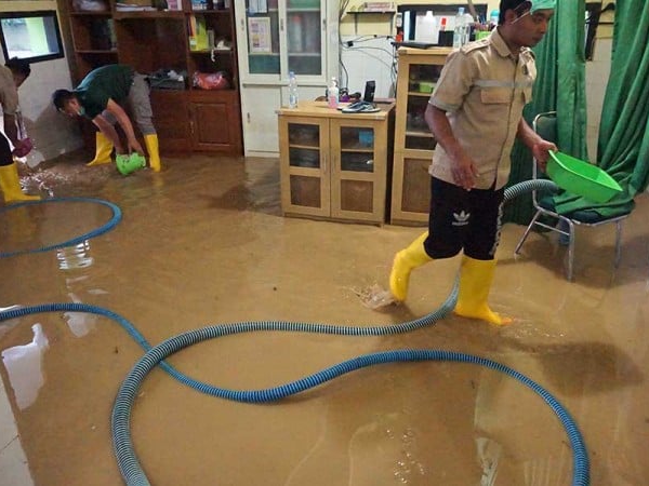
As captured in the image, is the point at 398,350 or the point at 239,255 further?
the point at 239,255

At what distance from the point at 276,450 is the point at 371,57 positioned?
3.70 m

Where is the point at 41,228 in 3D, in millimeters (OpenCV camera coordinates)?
(-1888, -98, 3600)

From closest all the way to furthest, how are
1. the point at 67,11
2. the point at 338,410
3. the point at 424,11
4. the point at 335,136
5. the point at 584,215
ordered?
the point at 338,410 < the point at 584,215 < the point at 335,136 < the point at 424,11 < the point at 67,11

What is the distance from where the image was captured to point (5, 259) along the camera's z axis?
3.14 metres

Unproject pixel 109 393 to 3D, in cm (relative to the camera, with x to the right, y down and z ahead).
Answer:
(-82, 58, 206)

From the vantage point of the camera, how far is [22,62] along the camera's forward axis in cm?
433

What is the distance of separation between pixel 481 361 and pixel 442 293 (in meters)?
0.61

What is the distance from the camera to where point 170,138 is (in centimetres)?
537

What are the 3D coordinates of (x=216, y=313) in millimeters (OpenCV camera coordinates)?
(-518, 341, 2582)

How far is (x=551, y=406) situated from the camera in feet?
6.40

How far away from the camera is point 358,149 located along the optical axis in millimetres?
3460

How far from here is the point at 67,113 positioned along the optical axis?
496 cm

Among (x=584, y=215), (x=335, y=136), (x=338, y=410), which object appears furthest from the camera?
(x=335, y=136)

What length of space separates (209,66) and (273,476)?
14.8ft

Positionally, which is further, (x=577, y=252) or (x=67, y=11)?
(x=67, y=11)

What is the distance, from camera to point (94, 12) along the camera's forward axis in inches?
197

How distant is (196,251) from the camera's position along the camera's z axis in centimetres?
325

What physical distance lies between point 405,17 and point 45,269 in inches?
129

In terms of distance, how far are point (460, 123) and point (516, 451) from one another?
121 centimetres

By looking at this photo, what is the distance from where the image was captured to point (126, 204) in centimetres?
402

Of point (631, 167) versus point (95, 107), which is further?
point (95, 107)

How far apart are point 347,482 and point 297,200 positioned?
7.58 ft
